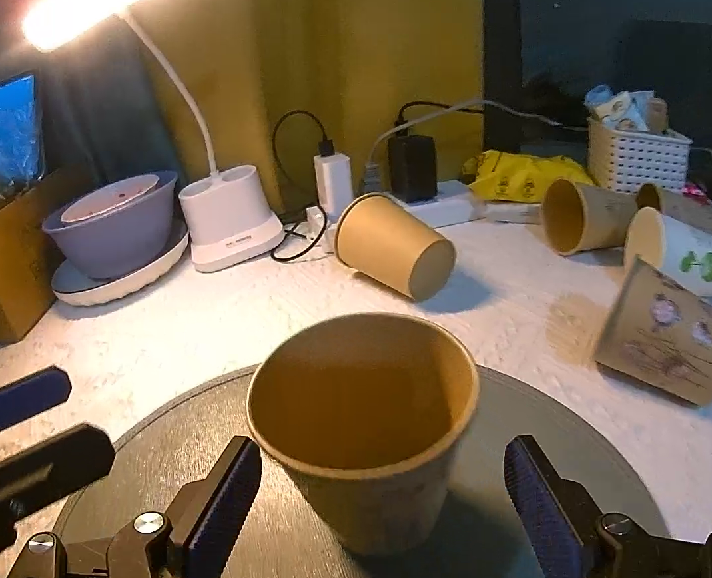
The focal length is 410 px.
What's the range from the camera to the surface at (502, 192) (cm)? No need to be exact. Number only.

40

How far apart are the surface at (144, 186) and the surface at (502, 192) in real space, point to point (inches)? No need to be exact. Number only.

16

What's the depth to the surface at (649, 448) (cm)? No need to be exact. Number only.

17

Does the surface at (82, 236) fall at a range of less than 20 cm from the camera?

no

